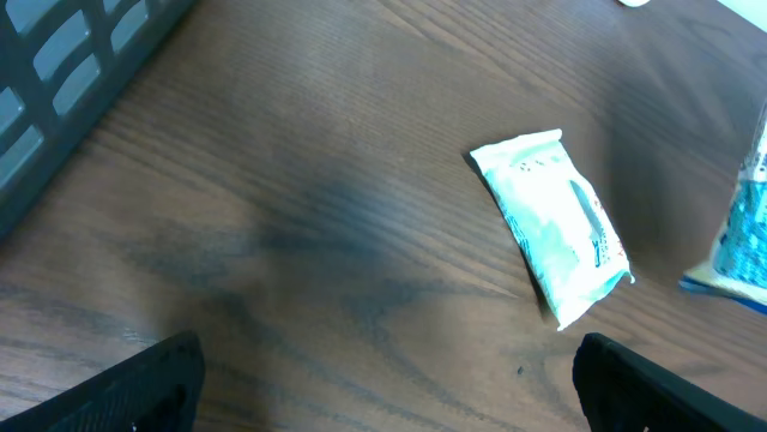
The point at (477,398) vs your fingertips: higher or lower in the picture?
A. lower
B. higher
A.
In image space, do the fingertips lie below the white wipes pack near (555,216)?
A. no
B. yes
B.
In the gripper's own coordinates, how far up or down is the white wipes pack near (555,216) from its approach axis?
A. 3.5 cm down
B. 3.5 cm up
A.
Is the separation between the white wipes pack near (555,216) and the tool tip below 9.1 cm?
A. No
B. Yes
A.
